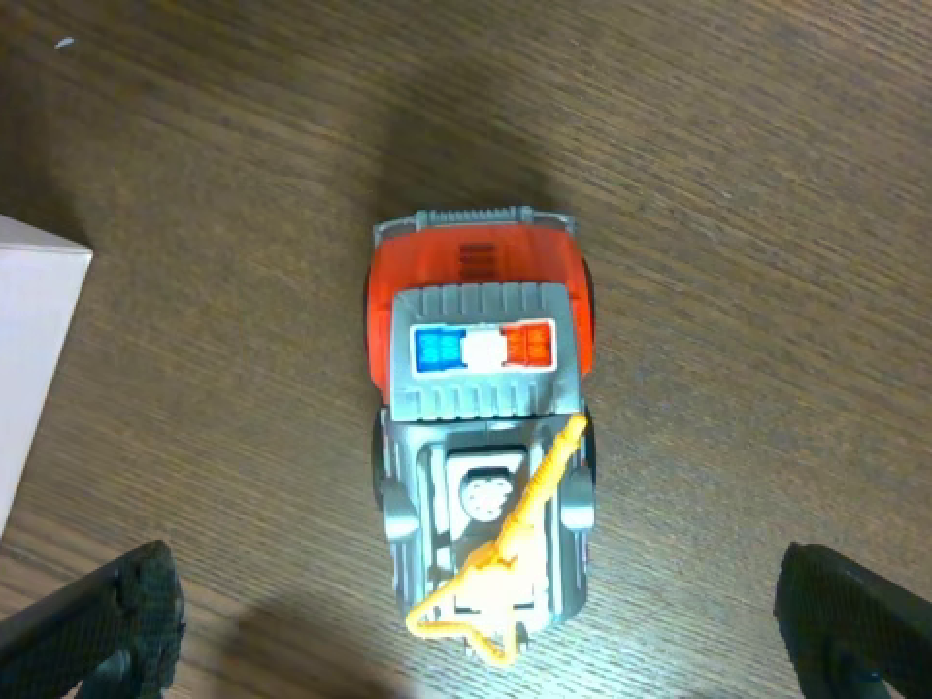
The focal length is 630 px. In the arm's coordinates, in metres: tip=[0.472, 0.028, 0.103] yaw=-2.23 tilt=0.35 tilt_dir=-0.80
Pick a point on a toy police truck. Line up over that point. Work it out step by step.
Toy police truck: pixel (486, 466)
Going straight down, the gripper lands at: (472, 499)
Error right in the image: about 0.003 m
Error up in the image: about 0.007 m
Image right, in the arm's axes = (cos(yaw), sin(yaw)) = (cos(-2.23), sin(-2.23)) = (-0.612, -0.790)
Image up, in the arm's axes = (-sin(yaw), cos(yaw)) = (0.790, -0.612)
Move = error right * image right + error up * image up = 0.003 * (-0.612, -0.790) + 0.007 * (0.790, -0.612) = (0.004, -0.007) m
New position = tip + move = (0.472, 0.028) + (0.004, -0.007) = (0.476, 0.021) m
Length of the move = sqrt(0.004^2 + (-0.007)^2) = 0.008 m
Already lined up (within 0.02 m)? 0.008 < 0.02, so yes
